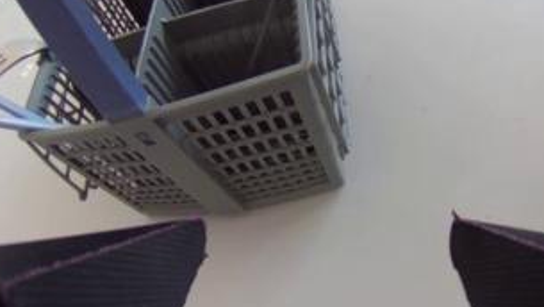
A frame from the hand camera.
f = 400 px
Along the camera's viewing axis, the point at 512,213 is 20.1 cm out.
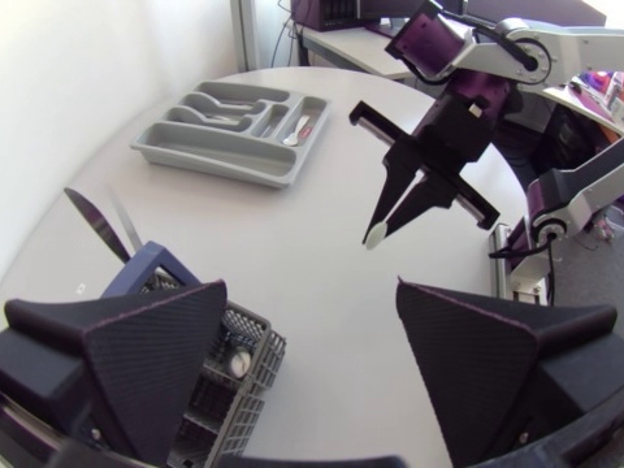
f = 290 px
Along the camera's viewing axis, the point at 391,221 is 24.0 cm out.
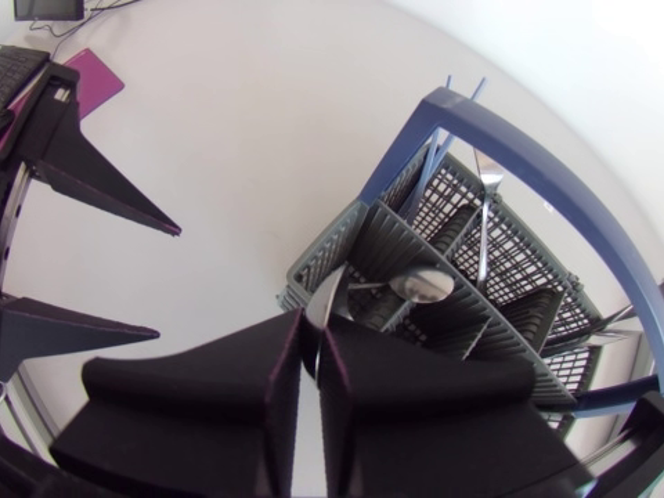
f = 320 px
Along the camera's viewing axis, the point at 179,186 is 30.6 cm out.
